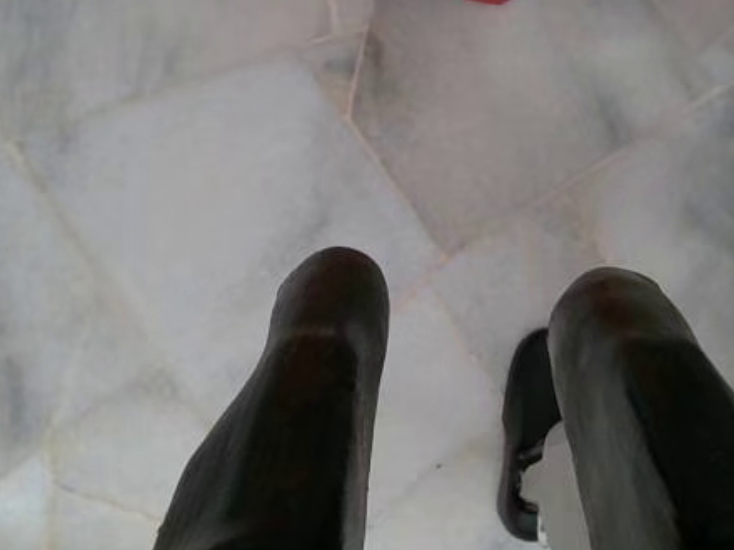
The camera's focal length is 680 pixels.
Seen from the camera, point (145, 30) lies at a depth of 69.5 centimeters.
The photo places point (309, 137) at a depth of 66.7 centimeters.
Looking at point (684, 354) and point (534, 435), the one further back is point (534, 435).
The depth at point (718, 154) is 61.9 centimeters.
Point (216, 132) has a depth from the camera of 68.1 centimeters.
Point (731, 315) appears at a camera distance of 61.3 centimeters.
